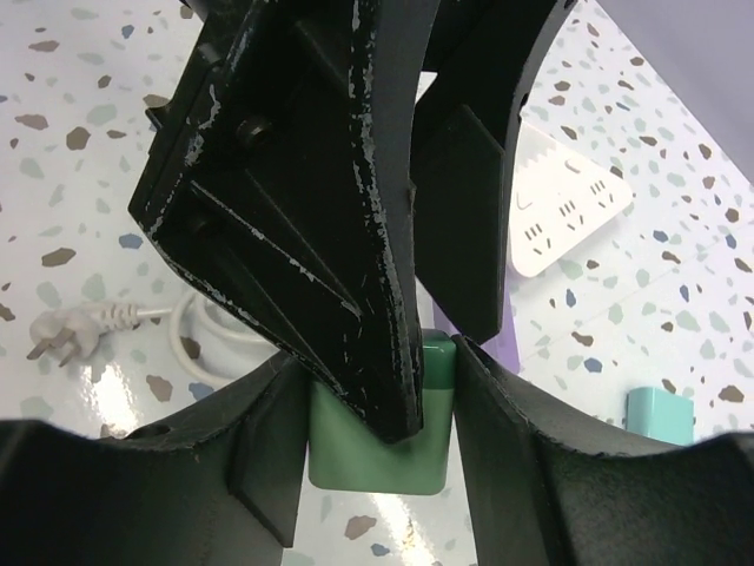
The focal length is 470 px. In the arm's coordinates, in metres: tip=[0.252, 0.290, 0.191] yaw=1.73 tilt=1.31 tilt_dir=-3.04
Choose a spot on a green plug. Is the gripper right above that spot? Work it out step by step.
Green plug: pixel (377, 454)
Where the gripper would land: (382, 345)
Offset right in the image ≈ -0.002 m
Offset up in the image ≈ -0.034 m
Image right, in the arm's axes = (cos(yaw), sin(yaw)) = (cos(1.73), sin(1.73)) = (-0.159, 0.987)
Image up, in the arm's axes = (-sin(yaw), cos(yaw)) = (-0.987, -0.159)
Move = offset right × image right + offset up × image up = -0.002 × (-0.159, 0.987) + (-0.034) × (-0.987, -0.159) = (0.034, 0.003) m
New position = tip + move = (0.252, 0.290) + (0.034, 0.003) = (0.286, 0.293) m
Distance to move = √(0.034² + 0.003²) = 0.034 m
Lined up (within 0.02 m)? 0.034 ≥ 0.02, so no
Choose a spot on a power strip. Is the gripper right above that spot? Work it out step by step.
Power strip: pixel (560, 201)
Where the gripper would land: (382, 345)
Offset right in the image ≈ 0.171 m
Offset up in the image ≈ 0.173 m
Image right, in the arm's axes = (cos(yaw), sin(yaw)) = (cos(1.73), sin(1.73)) = (-0.159, 0.987)
Image up, in the arm's axes = (-sin(yaw), cos(yaw)) = (-0.987, -0.159)
Move = offset right × image right + offset up × image up = 0.171 × (-0.159, 0.987) + 0.173 × (-0.987, -0.159) = (-0.198, 0.141) m
New position = tip + move = (0.252, 0.290) + (-0.198, 0.141) = (0.054, 0.431) m
Distance to move = √((-0.198)² + 0.141²) = 0.243 m
Lined up (within 0.02 m)? 0.243 ≥ 0.02, so no
